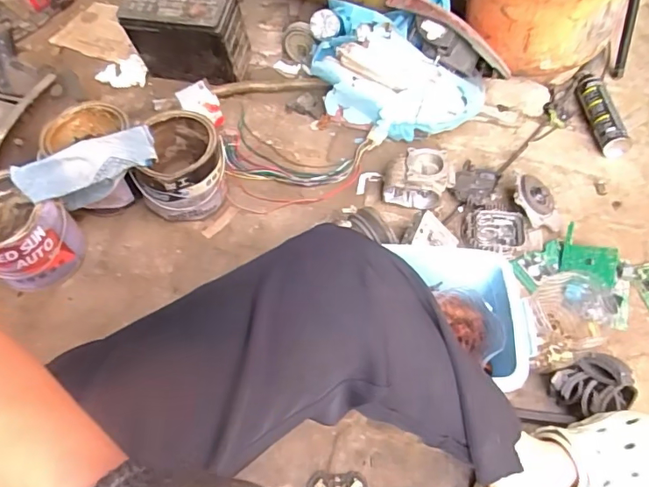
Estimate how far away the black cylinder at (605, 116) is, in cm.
101.5
